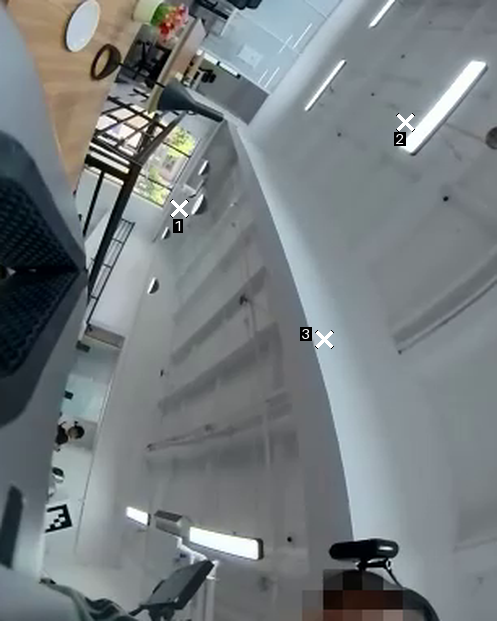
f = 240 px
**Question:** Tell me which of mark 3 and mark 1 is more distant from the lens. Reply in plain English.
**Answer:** Of mark 3 and mark 1, the camera is farther from mark 1.

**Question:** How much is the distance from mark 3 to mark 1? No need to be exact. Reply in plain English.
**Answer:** Mark 1 lies at a distance from mark 3 of about 8.2 meters.

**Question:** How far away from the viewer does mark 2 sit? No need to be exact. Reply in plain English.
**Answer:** The estimated depth of mark 2 from the camera is 2.8 meters.

